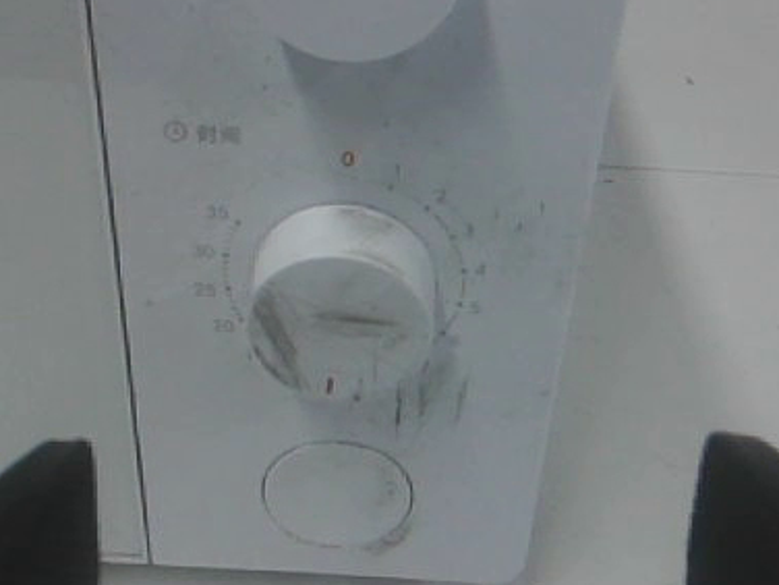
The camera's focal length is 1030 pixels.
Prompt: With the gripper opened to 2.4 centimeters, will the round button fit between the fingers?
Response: no

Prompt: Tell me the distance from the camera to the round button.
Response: about 24.6 centimeters

